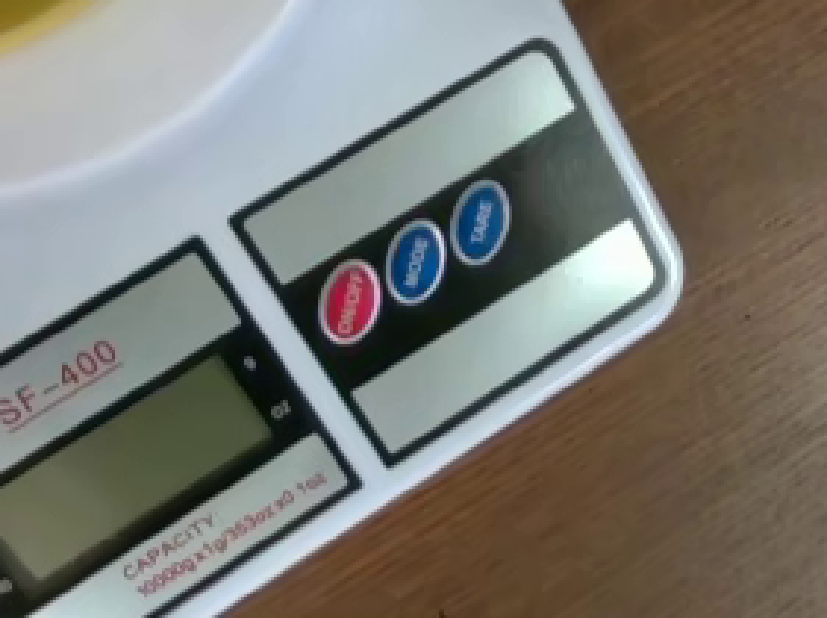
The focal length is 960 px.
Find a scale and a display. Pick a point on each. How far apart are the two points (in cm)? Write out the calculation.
Scale: pixel (130, 286), depth: about 16.6 cm
Display: pixel (136, 460), depth: about 17.3 cm
Offset in the image plane: about 3.1 cm
Depth offset = 17.3 - 16.6 = 0.7 cm
Distance = sqrt(offset in the image plane^2 + depth offset^2) = sqrt(3.1^2 + 0.7^2) = 3.2 cm
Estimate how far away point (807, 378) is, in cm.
22.1
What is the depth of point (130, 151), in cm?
15.4
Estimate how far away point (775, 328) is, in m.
0.218
